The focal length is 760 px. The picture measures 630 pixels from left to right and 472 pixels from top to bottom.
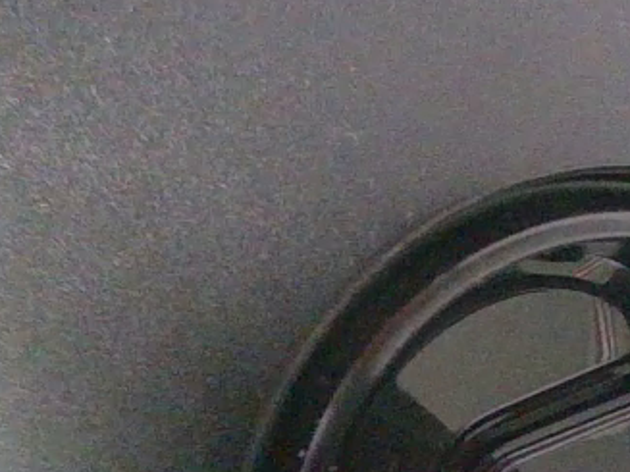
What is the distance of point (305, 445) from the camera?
0.278ft

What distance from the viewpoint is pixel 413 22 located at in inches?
4.02

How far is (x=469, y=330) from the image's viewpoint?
9.9cm

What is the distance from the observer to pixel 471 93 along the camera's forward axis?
10.4 centimetres

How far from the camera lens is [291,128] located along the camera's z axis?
0.098m

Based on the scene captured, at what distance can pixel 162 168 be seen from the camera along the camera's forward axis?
94 millimetres

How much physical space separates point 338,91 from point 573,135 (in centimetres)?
3.5

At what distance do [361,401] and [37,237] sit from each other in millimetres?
42

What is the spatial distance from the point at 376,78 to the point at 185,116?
0.083 feet

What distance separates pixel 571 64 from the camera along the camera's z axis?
0.354 feet

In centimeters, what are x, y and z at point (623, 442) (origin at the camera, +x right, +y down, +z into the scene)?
(4.5, 3.0, 10.4)

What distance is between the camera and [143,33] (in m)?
0.094

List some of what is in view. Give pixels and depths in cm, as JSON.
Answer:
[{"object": "black plastic lid", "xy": [580, 467], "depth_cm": 10.3}]

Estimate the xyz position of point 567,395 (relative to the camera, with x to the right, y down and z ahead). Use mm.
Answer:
(36, 23, 103)
